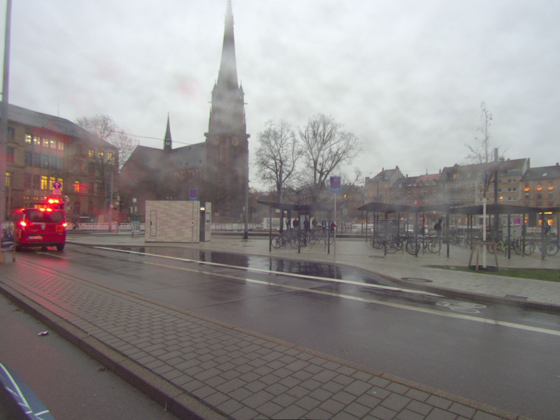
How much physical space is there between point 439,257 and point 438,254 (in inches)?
58.5

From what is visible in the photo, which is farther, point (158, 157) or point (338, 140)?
point (158, 157)

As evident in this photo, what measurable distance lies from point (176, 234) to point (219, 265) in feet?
39.3

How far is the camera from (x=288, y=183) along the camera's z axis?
197 ft

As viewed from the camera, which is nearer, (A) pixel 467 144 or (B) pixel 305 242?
(A) pixel 467 144

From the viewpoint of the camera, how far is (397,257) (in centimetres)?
1633

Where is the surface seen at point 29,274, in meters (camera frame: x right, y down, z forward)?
(-6.22, 1.55, 8.88)

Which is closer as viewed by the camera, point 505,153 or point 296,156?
point 505,153

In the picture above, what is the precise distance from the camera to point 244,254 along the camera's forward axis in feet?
52.4

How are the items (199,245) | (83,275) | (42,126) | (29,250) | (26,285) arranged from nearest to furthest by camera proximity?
1. (26,285)
2. (83,275)
3. (29,250)
4. (199,245)
5. (42,126)

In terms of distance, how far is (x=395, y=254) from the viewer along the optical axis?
17.8m

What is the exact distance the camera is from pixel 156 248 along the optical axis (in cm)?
2040

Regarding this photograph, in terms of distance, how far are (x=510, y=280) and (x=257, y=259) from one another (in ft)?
28.9

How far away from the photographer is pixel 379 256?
17.9 meters

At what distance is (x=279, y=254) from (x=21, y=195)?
73256 mm

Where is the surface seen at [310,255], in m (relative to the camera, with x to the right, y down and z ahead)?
(1.48, 2.10, 16.63)

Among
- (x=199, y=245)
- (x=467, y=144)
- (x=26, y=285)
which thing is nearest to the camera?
(x=26, y=285)

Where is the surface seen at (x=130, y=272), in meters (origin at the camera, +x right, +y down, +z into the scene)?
(-4.27, 1.75, 10.12)

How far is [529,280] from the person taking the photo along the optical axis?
358 inches

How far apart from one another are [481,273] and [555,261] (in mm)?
9810

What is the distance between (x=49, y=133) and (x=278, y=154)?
4858 cm

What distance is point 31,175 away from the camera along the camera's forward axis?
72372 millimetres

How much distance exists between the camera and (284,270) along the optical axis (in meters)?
22.0
